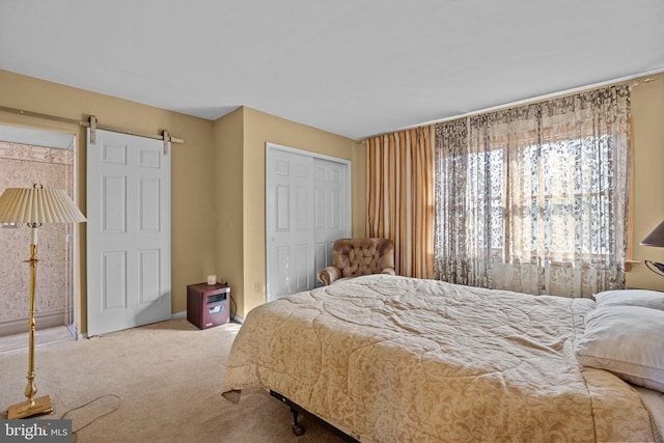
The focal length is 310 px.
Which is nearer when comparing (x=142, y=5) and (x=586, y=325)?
(x=586, y=325)

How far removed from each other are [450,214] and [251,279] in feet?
8.32

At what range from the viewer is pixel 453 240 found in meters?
3.79

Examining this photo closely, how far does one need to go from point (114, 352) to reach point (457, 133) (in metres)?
4.29

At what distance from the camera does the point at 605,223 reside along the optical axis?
9.41 feet

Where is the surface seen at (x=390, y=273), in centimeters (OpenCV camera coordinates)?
(74, 65, 386)

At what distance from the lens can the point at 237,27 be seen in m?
2.06

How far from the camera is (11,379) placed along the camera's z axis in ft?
7.48

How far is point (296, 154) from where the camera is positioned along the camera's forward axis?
407 centimetres

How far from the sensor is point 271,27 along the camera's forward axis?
206cm

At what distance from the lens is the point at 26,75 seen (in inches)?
108

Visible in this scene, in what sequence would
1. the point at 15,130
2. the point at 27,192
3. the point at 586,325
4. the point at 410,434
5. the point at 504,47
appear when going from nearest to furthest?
the point at 410,434, the point at 586,325, the point at 27,192, the point at 504,47, the point at 15,130

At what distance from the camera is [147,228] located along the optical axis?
11.4ft

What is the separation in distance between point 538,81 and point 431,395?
2964 millimetres

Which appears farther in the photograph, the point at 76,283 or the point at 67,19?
the point at 76,283

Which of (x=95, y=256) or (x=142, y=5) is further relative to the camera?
(x=95, y=256)

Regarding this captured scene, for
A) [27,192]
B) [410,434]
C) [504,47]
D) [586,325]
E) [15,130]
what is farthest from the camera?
[15,130]

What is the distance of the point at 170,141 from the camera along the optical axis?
361 centimetres

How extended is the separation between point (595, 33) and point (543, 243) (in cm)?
191

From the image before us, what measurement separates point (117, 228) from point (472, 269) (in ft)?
13.1

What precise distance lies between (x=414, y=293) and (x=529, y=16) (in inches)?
78.3

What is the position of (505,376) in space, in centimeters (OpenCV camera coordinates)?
(63, 56, 111)

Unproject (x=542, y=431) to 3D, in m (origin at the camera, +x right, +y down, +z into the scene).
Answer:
(0.65, 0.65, 0.95)
